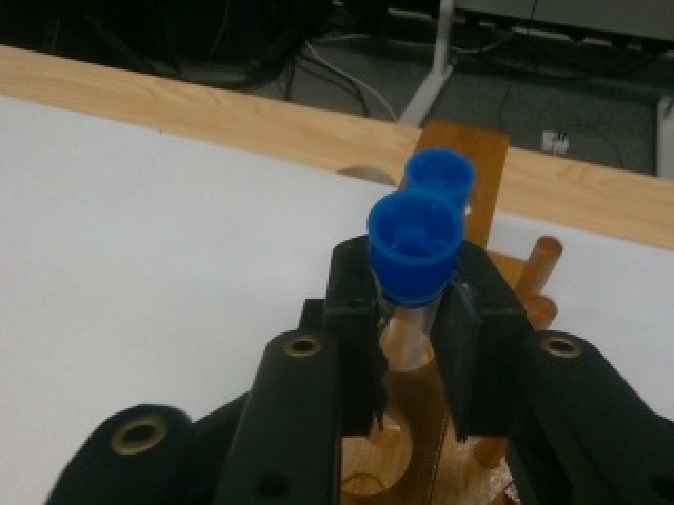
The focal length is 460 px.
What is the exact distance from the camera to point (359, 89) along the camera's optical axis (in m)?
1.60

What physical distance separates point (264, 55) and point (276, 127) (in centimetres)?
131.7

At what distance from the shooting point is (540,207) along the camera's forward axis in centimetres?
30.8

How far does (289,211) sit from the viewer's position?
0.28 metres

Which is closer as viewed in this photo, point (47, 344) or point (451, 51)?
point (47, 344)

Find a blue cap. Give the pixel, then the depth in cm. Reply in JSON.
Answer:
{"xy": [415, 247], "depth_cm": 7.4}

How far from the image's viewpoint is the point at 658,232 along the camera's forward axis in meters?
0.29

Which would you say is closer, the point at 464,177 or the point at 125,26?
the point at 464,177

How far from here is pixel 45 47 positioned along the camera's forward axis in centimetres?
135.4

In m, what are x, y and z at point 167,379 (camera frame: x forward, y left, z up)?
(0.212, 0.077, -0.058)

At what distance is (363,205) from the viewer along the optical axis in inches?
11.18

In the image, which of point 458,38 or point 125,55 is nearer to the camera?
point 125,55

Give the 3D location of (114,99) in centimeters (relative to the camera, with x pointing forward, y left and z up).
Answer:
(41.7, 19.8, 13.7)

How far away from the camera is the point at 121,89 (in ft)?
1.41

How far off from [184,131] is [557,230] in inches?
11.56

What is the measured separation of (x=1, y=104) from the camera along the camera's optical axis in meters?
0.38

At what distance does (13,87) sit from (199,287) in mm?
341

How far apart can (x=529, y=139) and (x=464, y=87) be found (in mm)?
346
